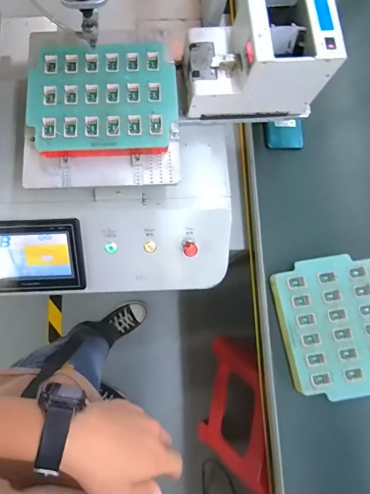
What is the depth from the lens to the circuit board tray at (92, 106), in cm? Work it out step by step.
Edge pixels: (25, 99), (177, 99)
Real span across the view ≈ 23.8 cm
Span in the image = 177 - 25 = 152 px
Focal length ≈ 350 px
Depth = focal length * real span / span in the image = 350 * 23.8 / 152 = 54.8 cm
